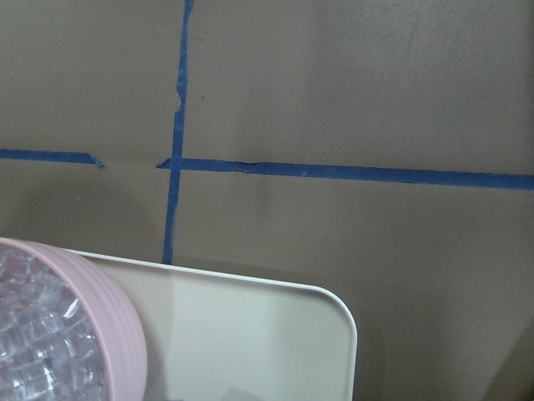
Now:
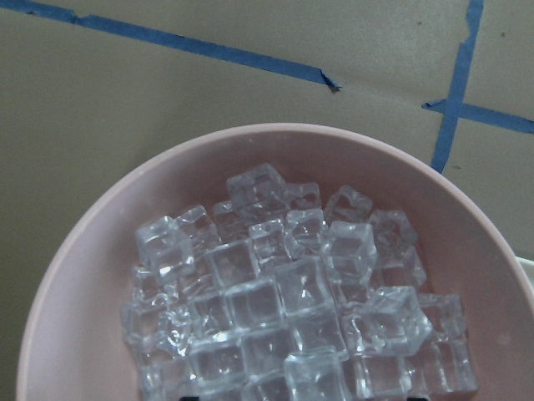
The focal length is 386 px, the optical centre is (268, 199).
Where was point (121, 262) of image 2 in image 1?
out of view
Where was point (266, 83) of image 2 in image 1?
[59, 172]
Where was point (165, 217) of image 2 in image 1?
out of view
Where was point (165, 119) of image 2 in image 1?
[7, 209]
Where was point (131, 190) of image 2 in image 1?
out of view
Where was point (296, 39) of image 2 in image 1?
[71, 135]
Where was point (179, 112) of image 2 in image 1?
[14, 203]
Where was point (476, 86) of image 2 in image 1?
[189, 143]
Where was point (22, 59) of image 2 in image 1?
out of view
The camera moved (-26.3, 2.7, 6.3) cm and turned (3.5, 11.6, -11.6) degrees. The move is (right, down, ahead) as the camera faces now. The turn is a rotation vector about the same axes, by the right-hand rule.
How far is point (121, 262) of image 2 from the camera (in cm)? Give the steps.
In image 1: out of view, so can't triangulate
Depth by eye ≈ 18.7 cm
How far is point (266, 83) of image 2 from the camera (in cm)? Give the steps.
In image 1: (59, 172)
Lens distortion: small
Corrected for the turn = (59, 172) rotated by (-3.5, -11.6, 11.6) degrees = (-45, 138)
Disparity in x = -45 - 266 = -311 px
Pixels from centre = -45 - 268 = -313 px
Depth = (focal length × move right - pixels from centre × move ahead) / disparity = (386 × (-26.3) - (-313) × 6.3) / (-311) = (-10151.8 - (-1971.9)) / (-311) = -8179.9 / (-311) = 26.3 cm
